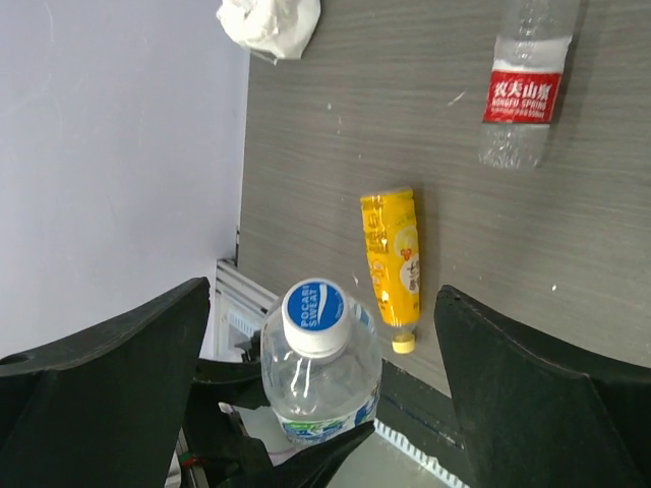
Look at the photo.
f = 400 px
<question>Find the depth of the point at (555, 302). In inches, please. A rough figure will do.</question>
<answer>The point at (555, 302) sits about 17 in away.</answer>
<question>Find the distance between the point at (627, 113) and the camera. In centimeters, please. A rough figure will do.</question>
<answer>Around 36 cm.</answer>
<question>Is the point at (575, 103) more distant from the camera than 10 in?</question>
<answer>yep</answer>
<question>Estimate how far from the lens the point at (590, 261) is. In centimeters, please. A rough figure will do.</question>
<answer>The depth is 39 cm.</answer>
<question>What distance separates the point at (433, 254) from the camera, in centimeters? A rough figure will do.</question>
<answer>Around 52 cm.</answer>
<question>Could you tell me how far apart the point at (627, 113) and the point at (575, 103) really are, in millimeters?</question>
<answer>45 mm or so.</answer>
